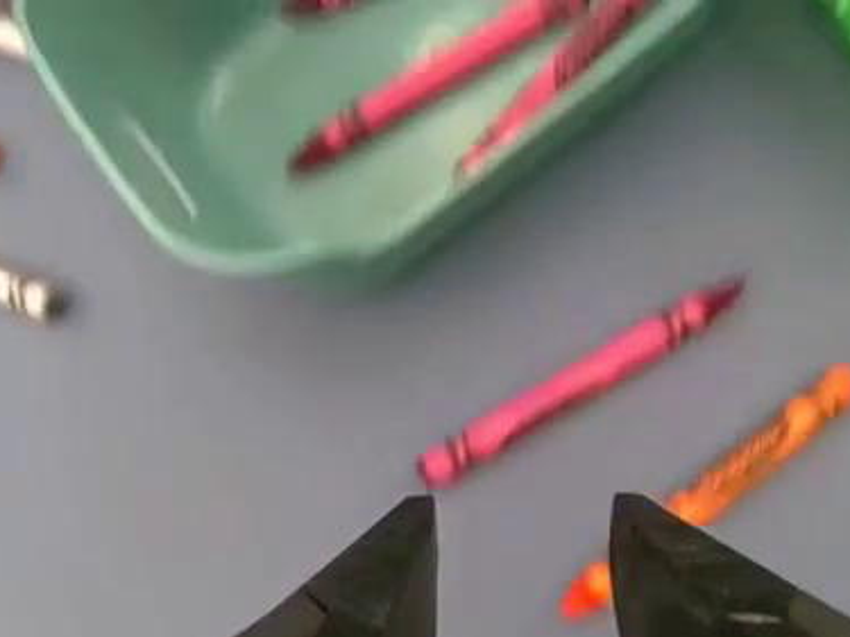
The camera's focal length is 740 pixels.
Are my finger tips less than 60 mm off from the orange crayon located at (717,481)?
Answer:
Nope.
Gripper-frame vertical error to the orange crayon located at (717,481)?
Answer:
Down by 22 mm.
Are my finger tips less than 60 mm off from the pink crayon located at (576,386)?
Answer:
Nope.
